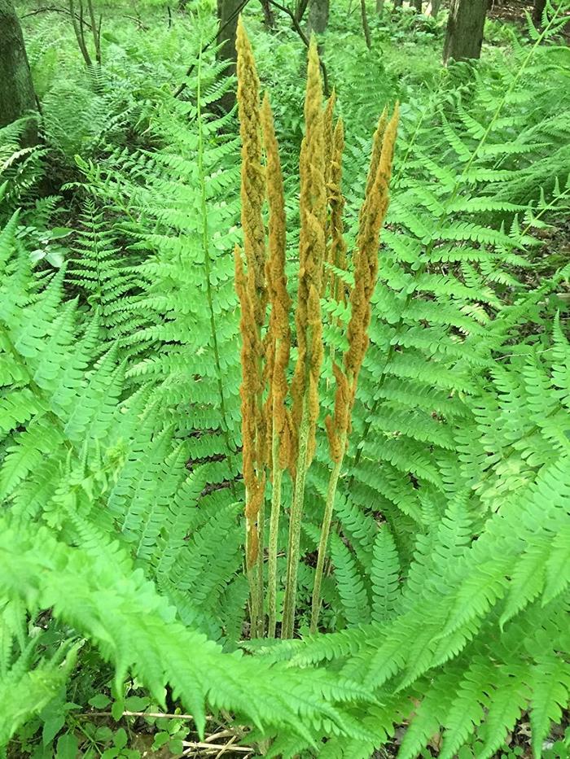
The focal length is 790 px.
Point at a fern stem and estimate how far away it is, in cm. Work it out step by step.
Pixel: (206, 268)
Endpoints: (199, 56), (235, 495)
Size in the image = √((235 - 199)² + (495 - 56)²) = 440 px
Real size ≈ 60.0 cm
Depth = focal length × real size / size in the image = 790 × 60.0 / 440 = 107.7 cm
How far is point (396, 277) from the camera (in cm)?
110.2
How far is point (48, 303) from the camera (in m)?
0.98
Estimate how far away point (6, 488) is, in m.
0.84
